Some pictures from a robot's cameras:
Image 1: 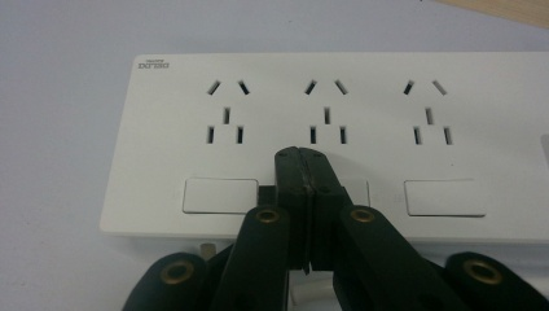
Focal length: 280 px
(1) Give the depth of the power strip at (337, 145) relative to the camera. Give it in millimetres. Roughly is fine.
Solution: approx. 118 mm
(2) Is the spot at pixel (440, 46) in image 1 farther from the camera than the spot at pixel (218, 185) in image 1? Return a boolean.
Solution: true
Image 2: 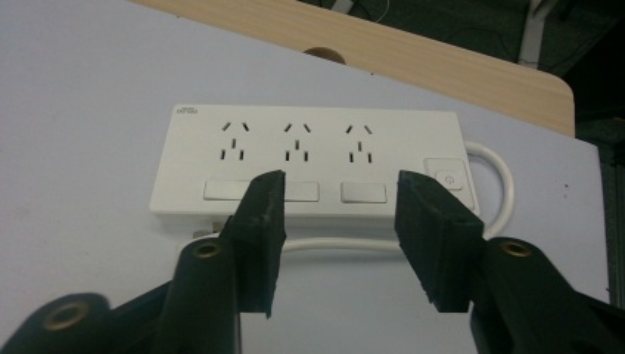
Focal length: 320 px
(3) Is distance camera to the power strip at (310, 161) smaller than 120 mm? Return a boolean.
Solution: false
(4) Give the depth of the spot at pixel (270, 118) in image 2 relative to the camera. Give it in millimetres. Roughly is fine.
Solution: approx. 234 mm
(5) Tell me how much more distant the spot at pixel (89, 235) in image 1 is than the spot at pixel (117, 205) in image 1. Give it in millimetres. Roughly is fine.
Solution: approx. 20 mm
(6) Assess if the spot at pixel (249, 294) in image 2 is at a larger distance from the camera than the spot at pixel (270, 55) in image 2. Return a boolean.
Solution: false
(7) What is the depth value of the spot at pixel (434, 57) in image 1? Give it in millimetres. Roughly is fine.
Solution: approx. 131 mm
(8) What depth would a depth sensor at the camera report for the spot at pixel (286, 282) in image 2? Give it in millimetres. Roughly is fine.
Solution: approx. 207 mm
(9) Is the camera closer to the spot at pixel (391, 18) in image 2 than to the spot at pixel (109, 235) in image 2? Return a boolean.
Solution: false
